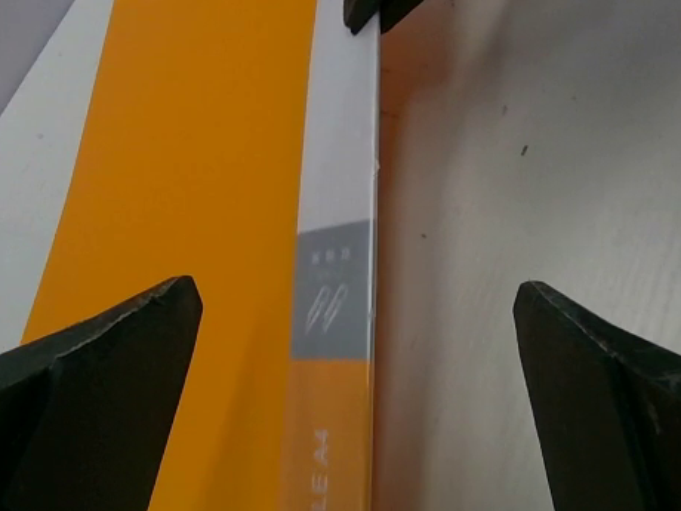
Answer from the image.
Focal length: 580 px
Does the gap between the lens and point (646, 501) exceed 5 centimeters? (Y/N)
Y

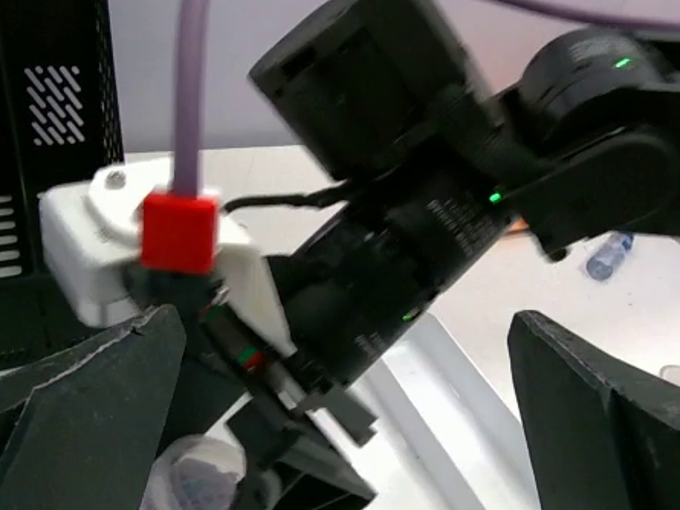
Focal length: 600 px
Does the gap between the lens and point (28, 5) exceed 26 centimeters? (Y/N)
Y

